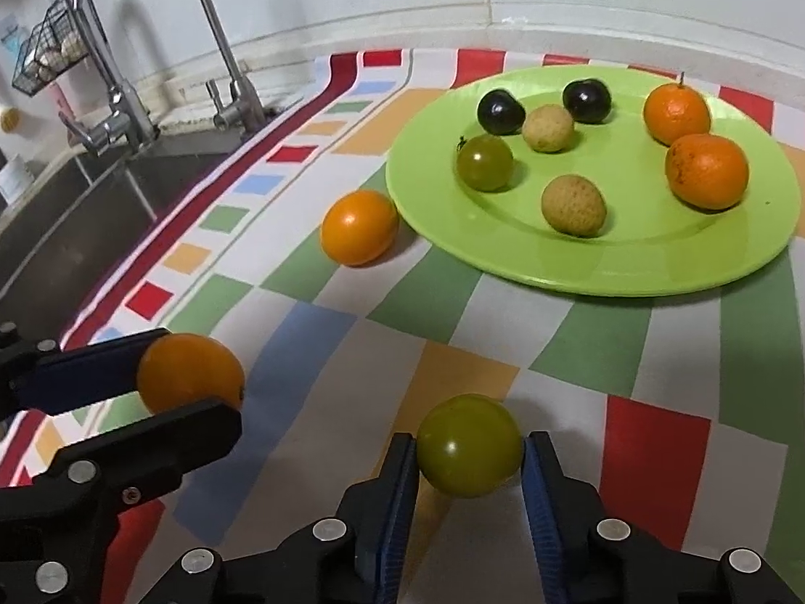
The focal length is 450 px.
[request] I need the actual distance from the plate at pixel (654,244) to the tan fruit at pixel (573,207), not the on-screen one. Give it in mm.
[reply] 38 millimeters
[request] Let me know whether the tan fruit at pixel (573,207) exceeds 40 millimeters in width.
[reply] No
